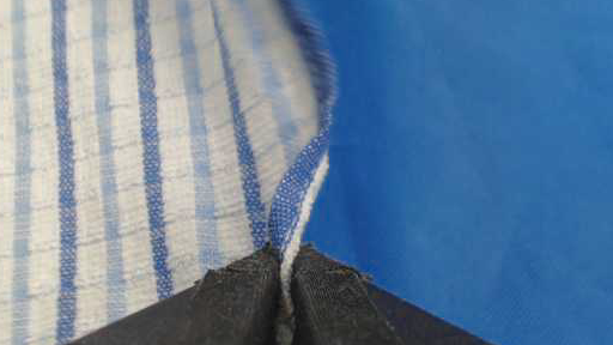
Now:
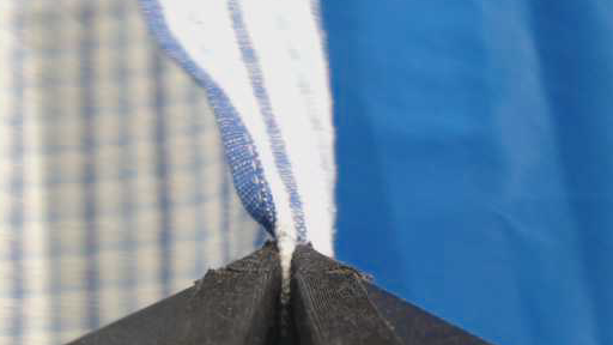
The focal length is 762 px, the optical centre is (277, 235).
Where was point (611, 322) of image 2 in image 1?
[367, 262]
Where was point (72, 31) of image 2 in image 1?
out of view
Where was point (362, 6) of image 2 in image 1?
out of view
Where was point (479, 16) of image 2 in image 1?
out of view
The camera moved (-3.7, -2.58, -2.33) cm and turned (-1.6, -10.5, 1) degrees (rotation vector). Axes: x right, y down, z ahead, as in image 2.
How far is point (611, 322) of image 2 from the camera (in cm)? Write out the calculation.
Match in image 1: (367, 262)
Lens distortion: small
Corrected for the turn = (367, 262) rotated by (1.6, 10.5, -1) degrees = (514, 238)
Disparity in x = 514 - 611 = -97 px
Pixels from centre = 514 - 277 = 237 px
Depth = (focal length * move right - pixels from centre * move ahead) / disparity = (762 * (-3.7) - 237 * (-2.33)) / (-97) = (-2819.4 - (-552.21)) / (-97) = -2267.19 / (-97) = 23.4 cm
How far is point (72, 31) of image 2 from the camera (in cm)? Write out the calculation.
Match in image 1: out of view, so can't triangulate
Depth by eye ≈ 29.0 cm
